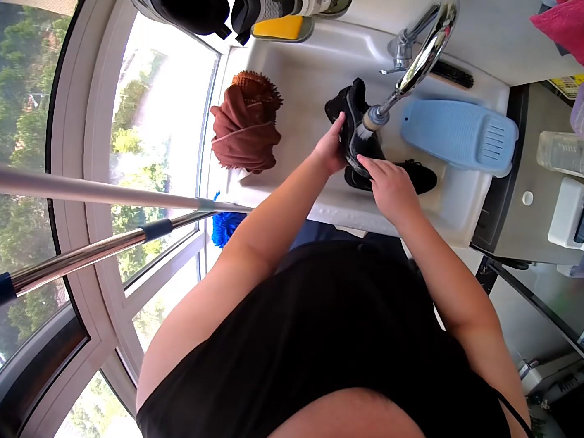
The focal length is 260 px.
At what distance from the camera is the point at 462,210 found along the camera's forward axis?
0.566 meters

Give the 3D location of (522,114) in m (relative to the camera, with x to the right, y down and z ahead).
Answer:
(0.608, -0.284, 0.426)

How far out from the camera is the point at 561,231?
1.465 ft

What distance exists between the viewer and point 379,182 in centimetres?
44.4

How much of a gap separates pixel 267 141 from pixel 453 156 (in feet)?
1.600

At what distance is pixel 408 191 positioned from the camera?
1.444 feet

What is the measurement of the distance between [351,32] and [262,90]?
0.255 meters

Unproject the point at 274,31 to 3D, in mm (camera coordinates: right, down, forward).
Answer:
(-56, -408, 449)

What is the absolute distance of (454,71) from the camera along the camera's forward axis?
43.8 centimetres

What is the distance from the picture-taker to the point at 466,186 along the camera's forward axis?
578 mm

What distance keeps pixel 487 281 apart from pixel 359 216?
1525 mm

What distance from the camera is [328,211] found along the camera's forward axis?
0.618 meters

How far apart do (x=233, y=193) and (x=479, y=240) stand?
0.722 m

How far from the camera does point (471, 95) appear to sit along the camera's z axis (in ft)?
1.579

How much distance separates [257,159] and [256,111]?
0.113m

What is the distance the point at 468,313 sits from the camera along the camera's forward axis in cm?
32.0

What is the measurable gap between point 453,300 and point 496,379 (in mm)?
179

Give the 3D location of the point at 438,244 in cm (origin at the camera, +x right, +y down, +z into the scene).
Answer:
(26.1, 4.9, 40.2)
